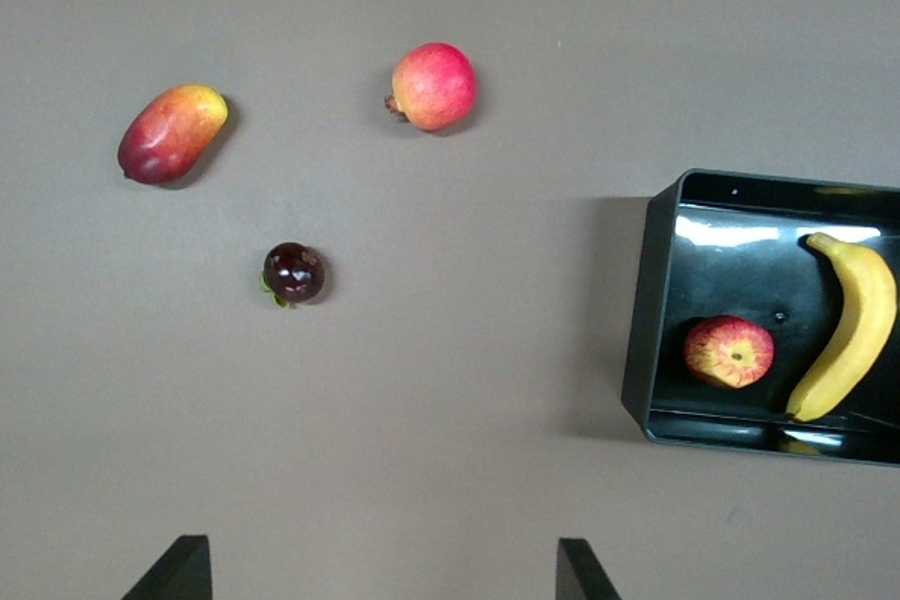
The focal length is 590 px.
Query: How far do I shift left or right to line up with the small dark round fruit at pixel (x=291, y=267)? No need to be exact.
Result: 0.12 meters to the left.
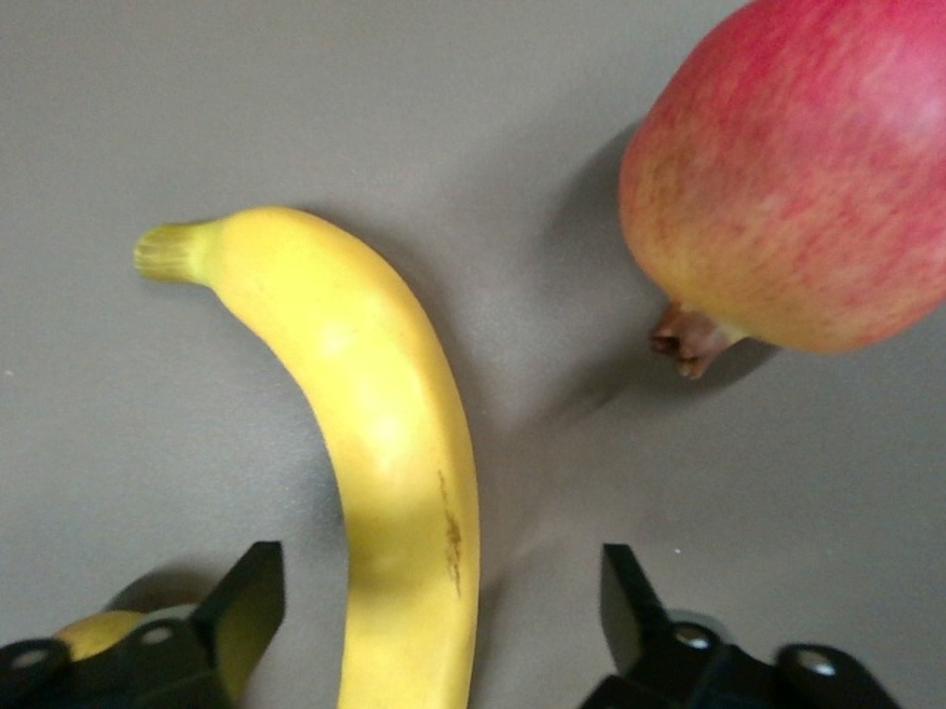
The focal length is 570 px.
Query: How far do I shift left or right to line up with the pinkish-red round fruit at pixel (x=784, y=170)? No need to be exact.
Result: 0.06 meters to the right.
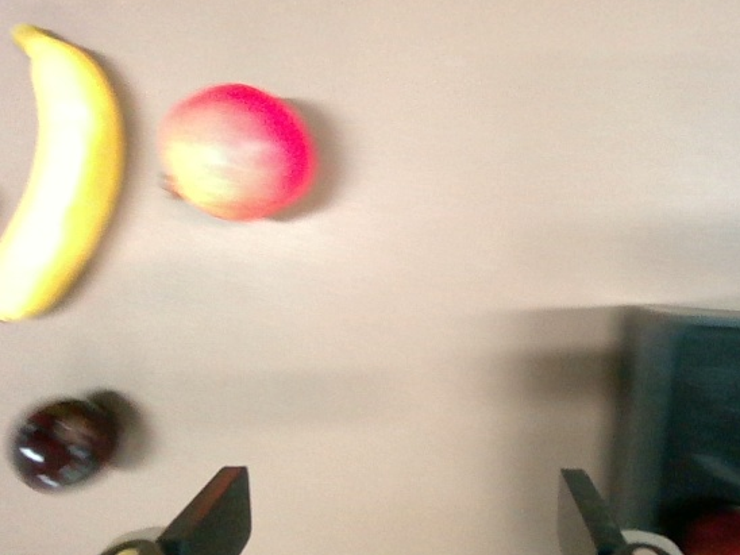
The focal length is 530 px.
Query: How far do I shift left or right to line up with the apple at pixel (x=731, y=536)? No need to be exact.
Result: 0.18 meters to the right.
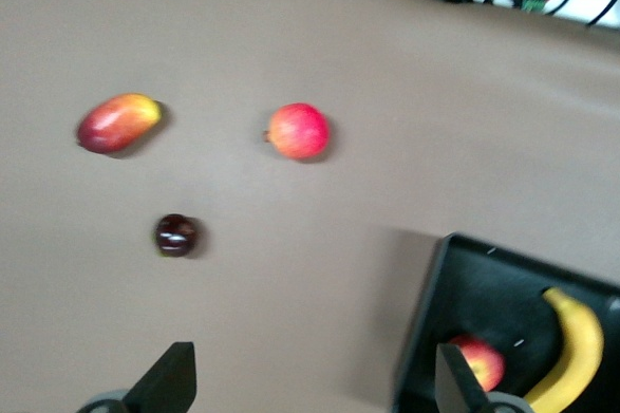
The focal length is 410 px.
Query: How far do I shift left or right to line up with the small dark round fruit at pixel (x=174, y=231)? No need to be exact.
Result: 0.22 meters to the left.
